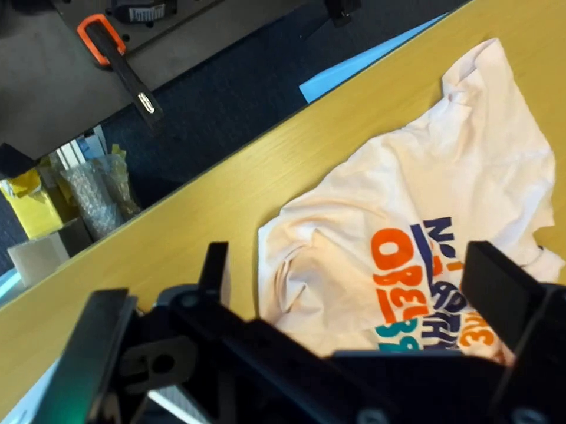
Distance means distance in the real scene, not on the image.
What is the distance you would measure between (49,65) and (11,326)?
0.251 m

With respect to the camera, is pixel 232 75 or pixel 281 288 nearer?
pixel 281 288

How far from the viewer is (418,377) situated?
0.295ft

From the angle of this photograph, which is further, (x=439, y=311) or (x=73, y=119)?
(x=439, y=311)

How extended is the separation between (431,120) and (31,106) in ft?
1.290

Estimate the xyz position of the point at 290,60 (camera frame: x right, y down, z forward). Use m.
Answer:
(0.020, -0.414, 1.180)

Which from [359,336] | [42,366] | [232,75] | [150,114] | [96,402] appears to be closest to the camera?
[96,402]

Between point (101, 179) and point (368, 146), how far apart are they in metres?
0.590

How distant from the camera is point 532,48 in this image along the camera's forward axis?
49.8cm

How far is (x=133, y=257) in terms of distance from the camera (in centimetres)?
42.7

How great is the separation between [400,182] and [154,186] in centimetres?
81.5

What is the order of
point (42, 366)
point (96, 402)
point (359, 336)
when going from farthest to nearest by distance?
point (359, 336), point (42, 366), point (96, 402)

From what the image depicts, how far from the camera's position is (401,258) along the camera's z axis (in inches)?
18.84

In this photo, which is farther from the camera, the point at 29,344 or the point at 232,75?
the point at 232,75

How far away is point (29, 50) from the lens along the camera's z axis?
37.8cm

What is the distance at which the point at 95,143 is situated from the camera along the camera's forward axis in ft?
3.062

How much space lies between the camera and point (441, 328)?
507 mm

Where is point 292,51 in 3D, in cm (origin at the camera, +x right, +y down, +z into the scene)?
(2.5, -43.7, 117.9)

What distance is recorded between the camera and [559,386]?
78 millimetres

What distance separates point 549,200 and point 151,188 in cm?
91.2

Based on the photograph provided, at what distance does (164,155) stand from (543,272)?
0.902 m

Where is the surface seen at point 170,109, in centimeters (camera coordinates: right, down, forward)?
(-29.4, -26.8, 112.6)

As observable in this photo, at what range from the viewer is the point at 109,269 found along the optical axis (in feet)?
1.392
